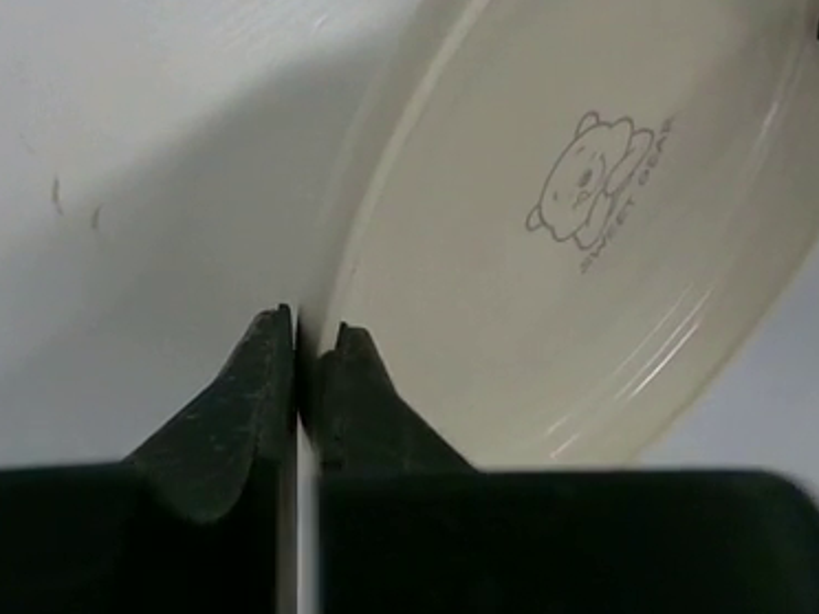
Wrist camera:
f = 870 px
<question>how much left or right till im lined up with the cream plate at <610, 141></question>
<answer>Right: 6.4 centimetres.</answer>
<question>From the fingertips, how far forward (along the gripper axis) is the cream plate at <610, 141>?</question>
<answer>6.6 centimetres.</answer>
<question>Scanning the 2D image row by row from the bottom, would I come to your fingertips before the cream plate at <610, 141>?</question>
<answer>Yes.</answer>
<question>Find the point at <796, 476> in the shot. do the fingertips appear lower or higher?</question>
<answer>Higher.</answer>
